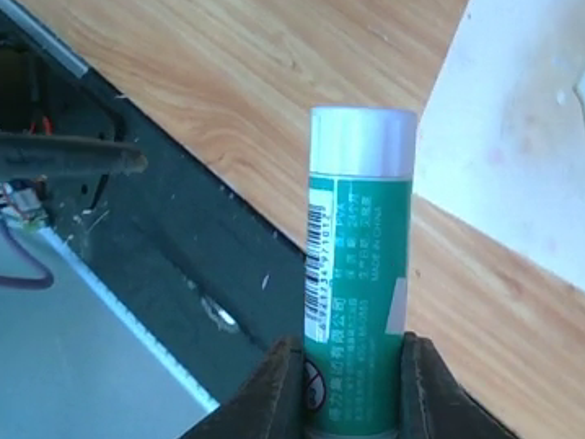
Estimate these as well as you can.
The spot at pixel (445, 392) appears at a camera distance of 10.0 cm.
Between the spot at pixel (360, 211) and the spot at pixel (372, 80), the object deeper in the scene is the spot at pixel (372, 80).
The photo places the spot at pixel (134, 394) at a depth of 47.9 cm.
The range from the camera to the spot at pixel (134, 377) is 47.8 cm.
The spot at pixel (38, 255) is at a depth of 52.8 cm.
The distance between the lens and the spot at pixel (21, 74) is 47.8 cm.
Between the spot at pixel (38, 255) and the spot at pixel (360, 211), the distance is 45.2 cm.
